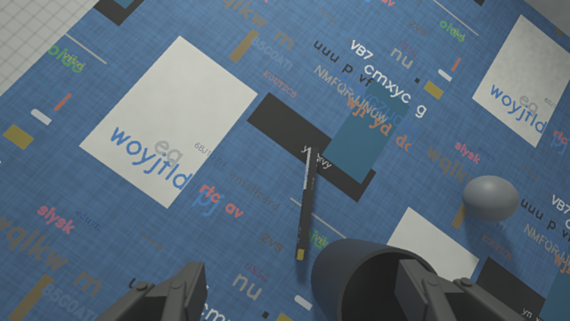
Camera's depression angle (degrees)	78 degrees
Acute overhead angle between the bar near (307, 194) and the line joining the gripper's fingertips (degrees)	82 degrees
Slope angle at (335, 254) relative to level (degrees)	88 degrees
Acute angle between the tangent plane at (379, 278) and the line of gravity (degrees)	90 degrees
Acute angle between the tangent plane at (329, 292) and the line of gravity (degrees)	2 degrees
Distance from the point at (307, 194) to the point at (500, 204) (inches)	8 inches
